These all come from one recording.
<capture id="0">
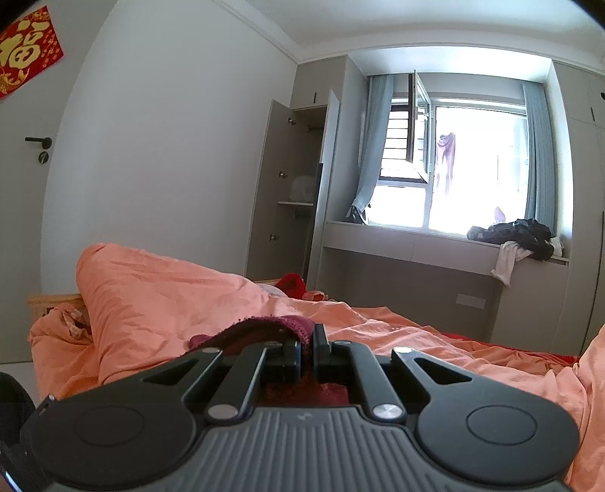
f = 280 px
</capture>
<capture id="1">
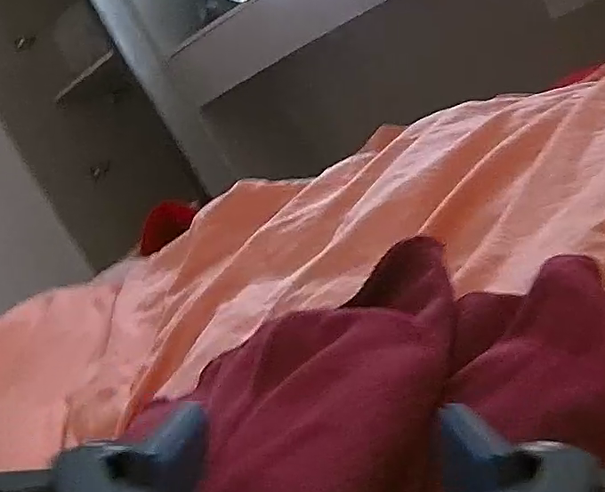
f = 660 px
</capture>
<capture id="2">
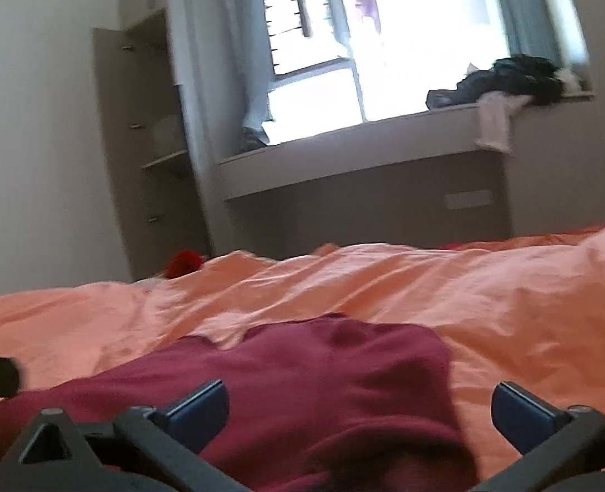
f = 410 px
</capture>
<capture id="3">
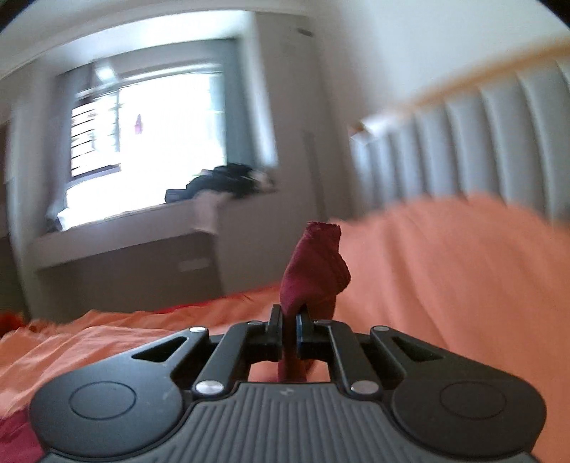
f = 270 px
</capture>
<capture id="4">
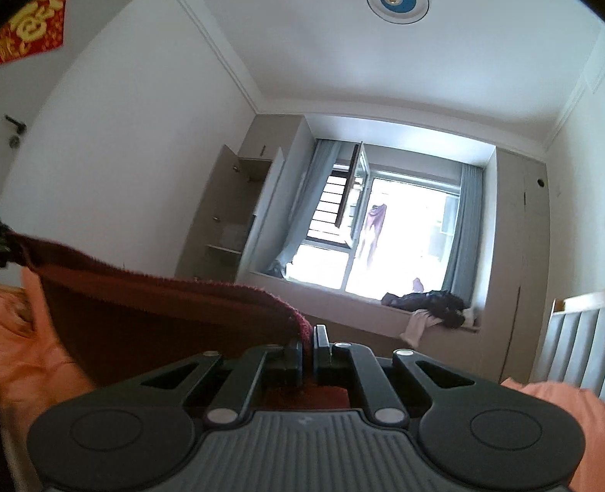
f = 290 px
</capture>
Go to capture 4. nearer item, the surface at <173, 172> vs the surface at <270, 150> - The surface at <173, 172>
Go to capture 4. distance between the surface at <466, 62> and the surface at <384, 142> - 4.0 ft
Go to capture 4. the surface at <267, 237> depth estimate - 7.7 ft
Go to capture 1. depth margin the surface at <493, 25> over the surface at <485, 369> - 6.1 ft
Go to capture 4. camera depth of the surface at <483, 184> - 7.4 ft
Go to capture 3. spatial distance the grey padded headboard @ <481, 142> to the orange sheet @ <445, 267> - 1.9 ft
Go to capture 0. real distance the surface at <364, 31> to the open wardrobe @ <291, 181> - 5.2 ft
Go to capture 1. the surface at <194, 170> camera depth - 6.0 ft
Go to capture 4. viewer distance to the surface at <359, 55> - 5.9 ft
